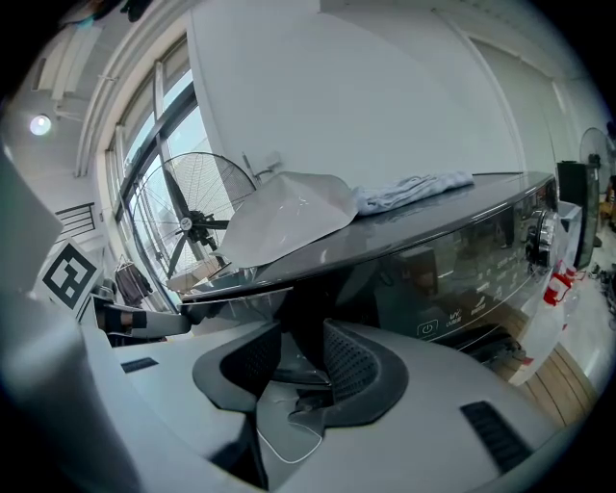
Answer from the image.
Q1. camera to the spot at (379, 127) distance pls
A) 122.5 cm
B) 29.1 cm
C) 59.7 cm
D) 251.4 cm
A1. C

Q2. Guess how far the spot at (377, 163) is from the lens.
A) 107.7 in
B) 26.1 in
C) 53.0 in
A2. B

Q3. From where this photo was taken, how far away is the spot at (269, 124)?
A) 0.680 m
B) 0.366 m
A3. A

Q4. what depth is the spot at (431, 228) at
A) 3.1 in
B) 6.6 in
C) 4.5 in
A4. A

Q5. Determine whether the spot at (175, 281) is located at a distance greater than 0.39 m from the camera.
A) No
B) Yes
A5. B

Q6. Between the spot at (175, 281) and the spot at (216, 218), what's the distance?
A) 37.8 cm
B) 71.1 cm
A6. B

